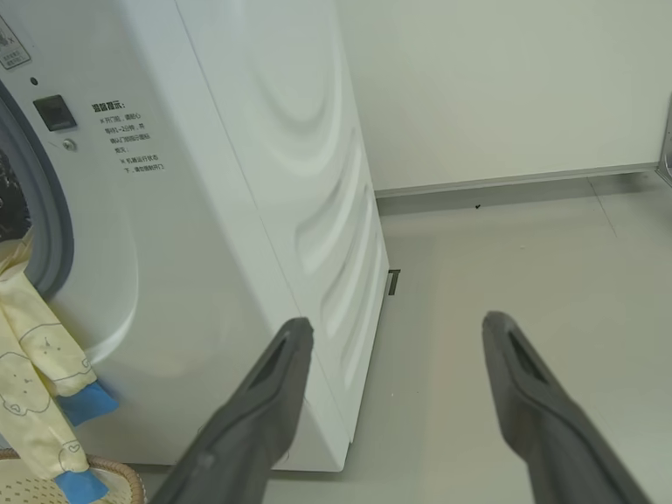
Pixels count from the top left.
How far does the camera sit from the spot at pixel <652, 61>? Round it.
That's 64 cm.
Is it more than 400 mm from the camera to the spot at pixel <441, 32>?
Yes
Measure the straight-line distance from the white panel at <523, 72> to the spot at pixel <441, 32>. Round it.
Just about 16 cm.
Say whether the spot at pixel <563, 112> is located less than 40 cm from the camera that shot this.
No
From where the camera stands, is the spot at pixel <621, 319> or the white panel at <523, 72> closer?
The spot at pixel <621, 319> sits closer.
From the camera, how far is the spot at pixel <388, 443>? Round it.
That's 54 cm.
